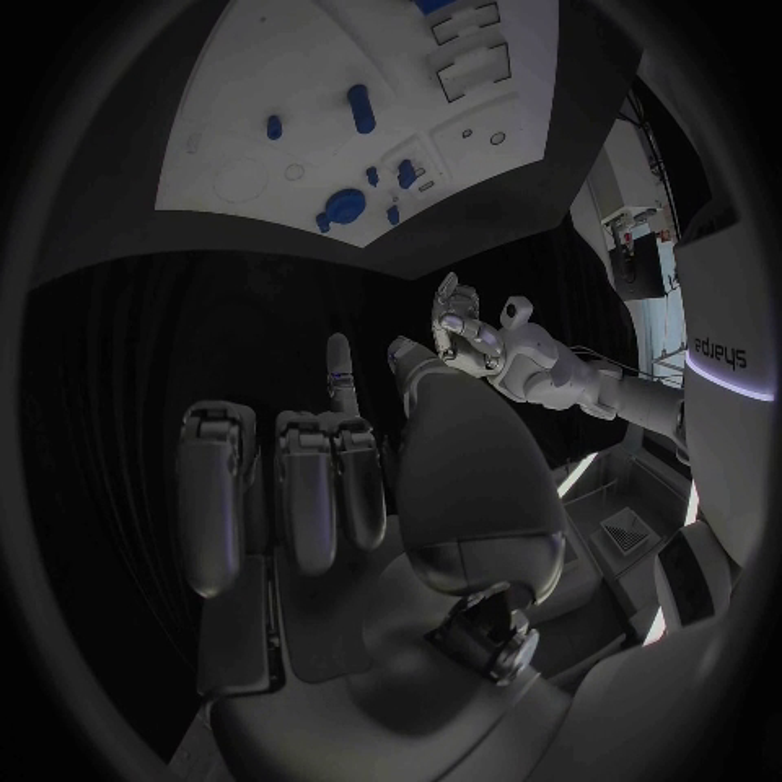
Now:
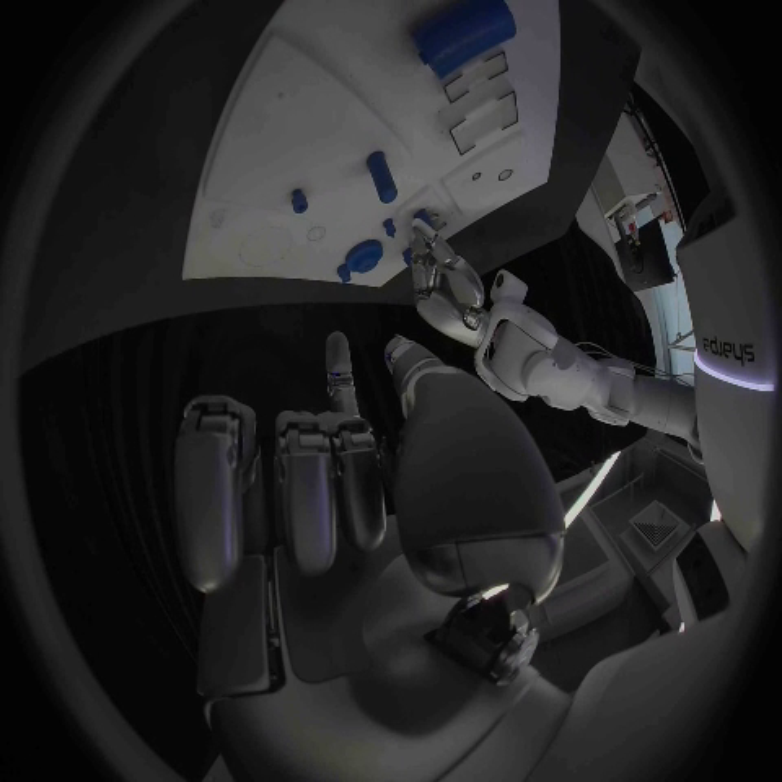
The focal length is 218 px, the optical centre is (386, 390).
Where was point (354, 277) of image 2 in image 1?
[334, 229]
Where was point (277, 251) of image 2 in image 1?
[253, 188]
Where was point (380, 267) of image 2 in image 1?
[362, 222]
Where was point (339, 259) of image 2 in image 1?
[318, 207]
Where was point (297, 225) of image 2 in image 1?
[274, 160]
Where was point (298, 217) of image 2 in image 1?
[276, 150]
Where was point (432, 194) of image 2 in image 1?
[419, 146]
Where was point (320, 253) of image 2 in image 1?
[298, 196]
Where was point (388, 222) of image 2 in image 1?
[371, 170]
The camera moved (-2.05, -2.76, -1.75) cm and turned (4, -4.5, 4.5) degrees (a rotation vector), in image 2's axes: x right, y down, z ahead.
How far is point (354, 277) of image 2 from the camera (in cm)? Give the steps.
Match in image 1: (334, 229)
Lens distortion: too large to triangulate
Depth ≈ 38.6 cm
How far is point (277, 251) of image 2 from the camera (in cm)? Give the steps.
Match in image 1: (253, 188)
Lens distortion: too large to triangulate
Depth ≈ 22.4 cm
